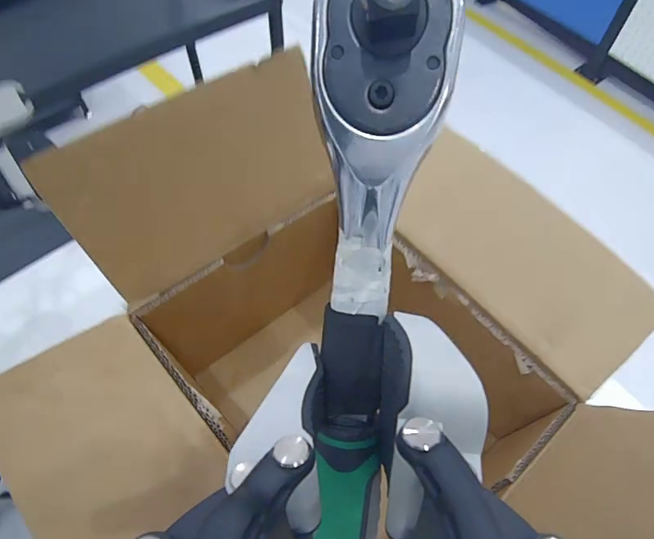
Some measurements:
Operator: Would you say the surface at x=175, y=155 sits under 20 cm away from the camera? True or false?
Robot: False.
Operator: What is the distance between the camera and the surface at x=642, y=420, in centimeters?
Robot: About 22.3 cm.
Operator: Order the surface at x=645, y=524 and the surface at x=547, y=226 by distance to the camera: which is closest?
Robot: The surface at x=645, y=524.
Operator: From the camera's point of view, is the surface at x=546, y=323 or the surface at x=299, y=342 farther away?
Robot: The surface at x=299, y=342.
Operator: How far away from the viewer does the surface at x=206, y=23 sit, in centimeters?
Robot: About 66.9 cm.
